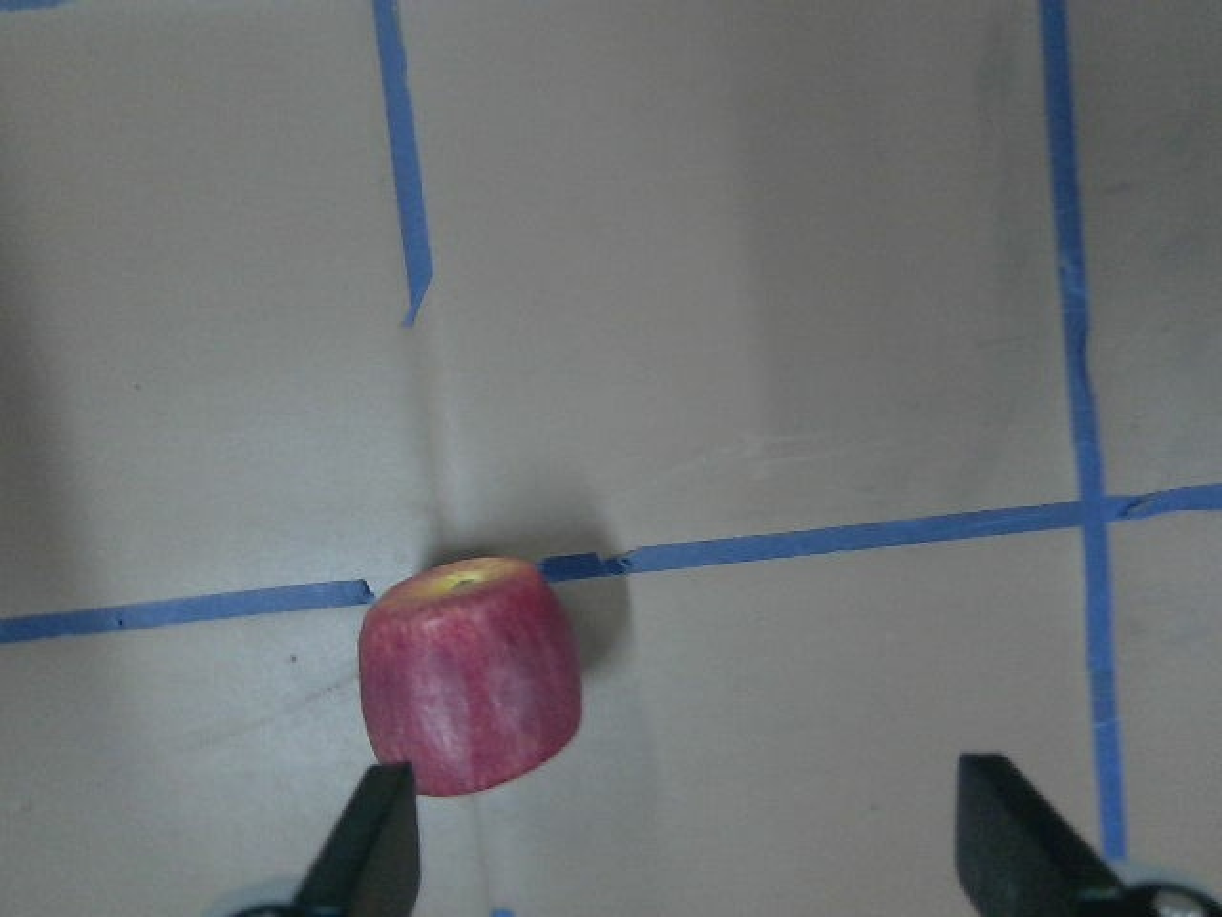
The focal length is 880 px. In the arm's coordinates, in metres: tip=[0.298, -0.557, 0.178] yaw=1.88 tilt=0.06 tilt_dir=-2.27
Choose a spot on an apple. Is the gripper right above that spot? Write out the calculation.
Apple: pixel (464, 648)
Where the gripper would land: (663, 589)
Error right in the picture ≈ -0.065 m
Error up in the picture ≈ -0.006 m
Picture right, in the arm's axes = (cos(yaw), sin(yaw)) = (cos(1.88), sin(1.88)) = (-0.304, 0.953)
Picture up, in the arm's axes = (-sin(yaw), cos(yaw)) = (-0.953, -0.304)
Move = error right × picture right + error up × picture up = -0.065 × (-0.304, 0.953) + (-0.006) × (-0.953, -0.304) = (0.025, -0.060) m
Target = tip + move = (0.298, -0.557) + (0.025, -0.060) = (0.323, -0.617) m
Distance to move = √(0.025² + (-0.060)²) = 0.065 m
Lined up (within 0.02 m)? 0.065 ≥ 0.02, so no
